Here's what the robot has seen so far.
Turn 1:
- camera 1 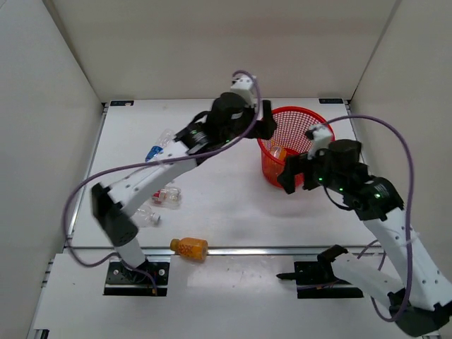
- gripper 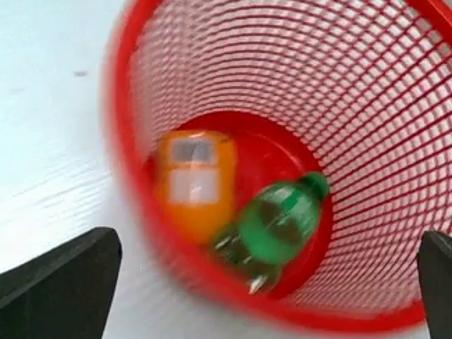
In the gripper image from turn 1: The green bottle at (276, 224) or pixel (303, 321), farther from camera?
That would be the green bottle at (276, 224).
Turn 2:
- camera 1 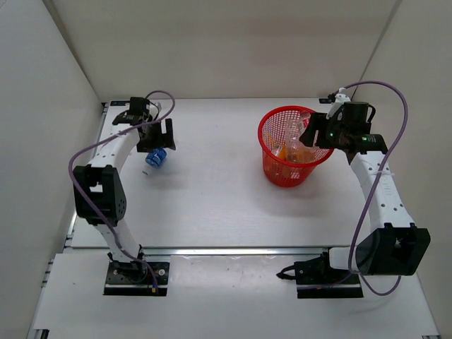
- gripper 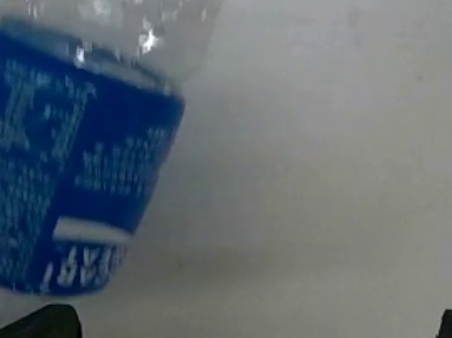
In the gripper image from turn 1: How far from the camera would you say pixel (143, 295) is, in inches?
The depth is 17.9 inches.
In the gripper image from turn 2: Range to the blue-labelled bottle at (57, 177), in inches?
The blue-labelled bottle at (57, 177) sits about 7.0 inches away.
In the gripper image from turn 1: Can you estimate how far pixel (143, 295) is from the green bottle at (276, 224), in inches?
5.0 inches
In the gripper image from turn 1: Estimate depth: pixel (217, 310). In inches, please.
About 18.3 inches from the camera.
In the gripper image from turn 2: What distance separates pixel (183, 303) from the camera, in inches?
10.4 inches, roughly.
